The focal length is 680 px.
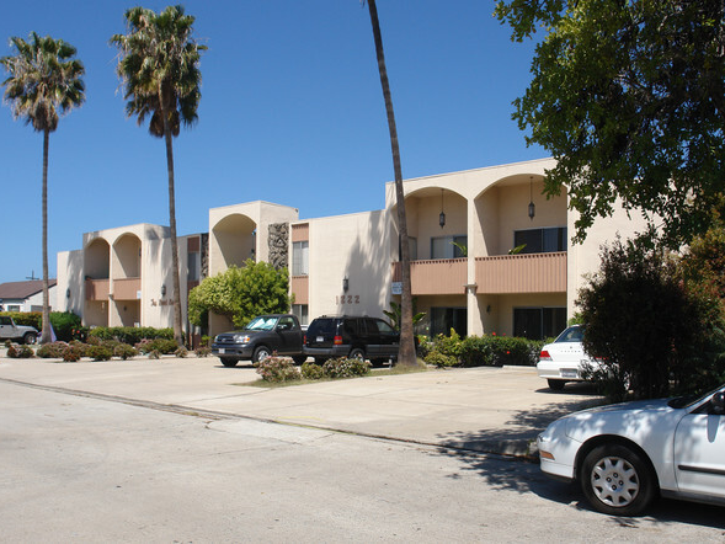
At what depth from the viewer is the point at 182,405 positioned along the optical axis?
43.5 ft

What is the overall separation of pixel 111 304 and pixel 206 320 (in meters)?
9.93

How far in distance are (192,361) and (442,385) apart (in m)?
13.5

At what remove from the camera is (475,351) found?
22.1 m

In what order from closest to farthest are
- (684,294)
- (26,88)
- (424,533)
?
(424,533) → (684,294) → (26,88)

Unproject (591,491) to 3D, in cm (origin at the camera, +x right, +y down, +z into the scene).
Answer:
(200, 192, 591)

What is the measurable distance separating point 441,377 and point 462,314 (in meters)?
9.19

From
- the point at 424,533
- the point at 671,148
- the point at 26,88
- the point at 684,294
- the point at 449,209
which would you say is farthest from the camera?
the point at 26,88

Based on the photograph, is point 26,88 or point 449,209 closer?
point 449,209

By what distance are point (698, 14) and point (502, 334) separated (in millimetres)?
18825

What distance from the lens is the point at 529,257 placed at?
2346cm

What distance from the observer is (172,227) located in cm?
3261

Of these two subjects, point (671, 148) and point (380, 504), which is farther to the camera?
point (671, 148)

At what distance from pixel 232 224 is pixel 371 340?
51.4 ft

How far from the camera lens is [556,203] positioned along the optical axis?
81.1ft

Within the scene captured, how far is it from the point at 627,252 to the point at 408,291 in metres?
10.8

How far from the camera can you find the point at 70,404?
13.7 metres

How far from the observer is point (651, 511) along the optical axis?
5.86m

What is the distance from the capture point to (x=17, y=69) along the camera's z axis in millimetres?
34996

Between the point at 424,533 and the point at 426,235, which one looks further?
the point at 426,235

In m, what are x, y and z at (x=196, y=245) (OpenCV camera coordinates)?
(-8.71, -1.39, 35.92)

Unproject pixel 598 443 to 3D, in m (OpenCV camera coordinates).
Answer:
(2.08, 1.51, 5.96)

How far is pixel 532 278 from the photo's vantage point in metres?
23.3
